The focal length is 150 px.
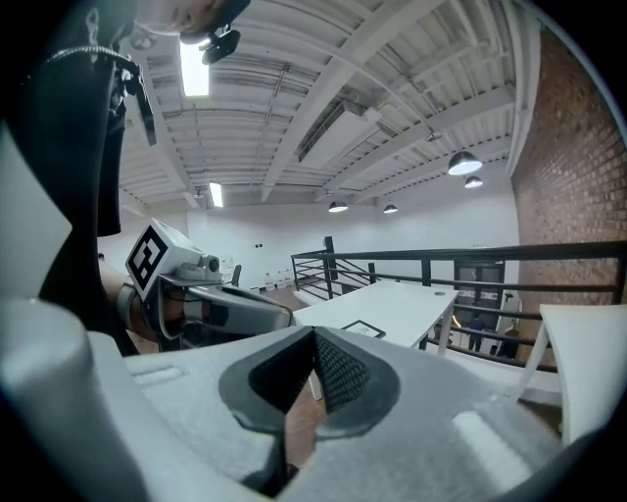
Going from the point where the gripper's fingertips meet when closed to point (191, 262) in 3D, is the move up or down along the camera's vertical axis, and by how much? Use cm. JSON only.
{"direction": "up", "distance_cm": 4.1}

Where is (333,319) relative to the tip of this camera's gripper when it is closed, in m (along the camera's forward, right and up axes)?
(0.586, 0.100, -0.275)

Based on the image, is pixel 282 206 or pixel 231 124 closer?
pixel 231 124

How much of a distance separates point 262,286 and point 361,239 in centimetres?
409.3

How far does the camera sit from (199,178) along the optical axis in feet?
8.527

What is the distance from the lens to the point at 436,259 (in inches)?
34.42

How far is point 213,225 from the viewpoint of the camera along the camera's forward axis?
3.595m

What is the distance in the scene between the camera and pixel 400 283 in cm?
100.4

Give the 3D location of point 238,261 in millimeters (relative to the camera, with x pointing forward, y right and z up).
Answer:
(3902, -2143, -243)

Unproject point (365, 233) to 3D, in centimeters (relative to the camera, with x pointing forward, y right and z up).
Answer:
(586.8, 209.7, 77.1)

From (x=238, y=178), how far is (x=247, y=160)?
0.793 meters

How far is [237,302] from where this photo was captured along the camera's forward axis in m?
0.121

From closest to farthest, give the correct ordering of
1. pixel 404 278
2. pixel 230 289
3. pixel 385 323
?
pixel 230 289 < pixel 385 323 < pixel 404 278

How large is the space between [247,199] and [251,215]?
488 millimetres

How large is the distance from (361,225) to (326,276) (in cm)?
416.8

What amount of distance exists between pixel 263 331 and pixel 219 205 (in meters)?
3.580

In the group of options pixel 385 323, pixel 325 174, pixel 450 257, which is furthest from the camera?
pixel 325 174

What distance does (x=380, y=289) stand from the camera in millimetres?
977

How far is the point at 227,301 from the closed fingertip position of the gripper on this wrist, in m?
0.073

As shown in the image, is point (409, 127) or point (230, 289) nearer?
point (230, 289)

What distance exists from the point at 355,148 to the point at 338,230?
10.166 ft

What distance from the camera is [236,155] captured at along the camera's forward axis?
226.6cm

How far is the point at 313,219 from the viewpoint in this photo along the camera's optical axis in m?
4.909

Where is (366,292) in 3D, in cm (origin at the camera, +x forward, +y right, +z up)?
(97.3, 36.0, -27.6)

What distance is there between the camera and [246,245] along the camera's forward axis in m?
4.006

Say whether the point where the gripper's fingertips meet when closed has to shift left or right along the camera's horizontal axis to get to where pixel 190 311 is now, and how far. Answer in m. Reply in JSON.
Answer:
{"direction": "left", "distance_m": 0.113}
